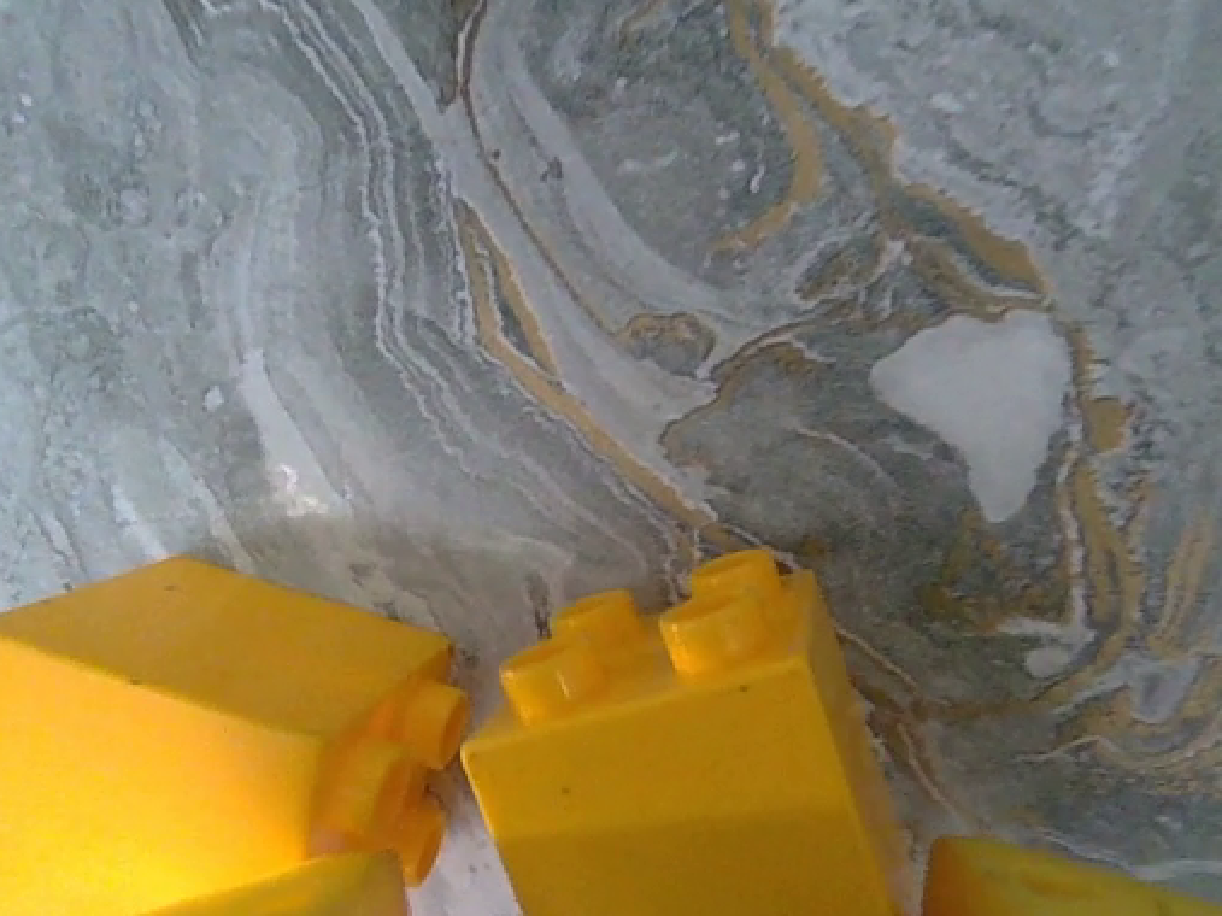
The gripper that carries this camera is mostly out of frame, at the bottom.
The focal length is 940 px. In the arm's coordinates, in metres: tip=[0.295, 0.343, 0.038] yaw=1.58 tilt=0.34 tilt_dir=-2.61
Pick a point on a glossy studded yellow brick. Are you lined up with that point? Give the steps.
Glossy studded yellow brick: at (690, 844)
Going straight down, the gripper lands at: (667, 887)
Error right in the picture: about 0.004 m
Error up in the picture: about 0.010 m
Picture right, in the arm's axes = (cos(yaw), sin(yaw)) = (cos(1.58), sin(1.58)) = (-0.009, 1.000)
Picture up, in the arm's axes = (-sin(yaw), cos(yaw)) = (-1.000, -0.009)
Move = error right * picture right + error up * picture up = 0.004 * (-0.009, 1.000) + 0.010 * (-1.000, -0.009) = (-0.010, 0.004) m
Goal = tip + move = (0.295, 0.343) + (-0.010, 0.004) = (0.285, 0.347) m
Distance to move = sqrt((-0.010)^2 + 0.004^2) = 0.011 m
Lined up (within 0.02 m)? 0.011 < 0.02, so yes
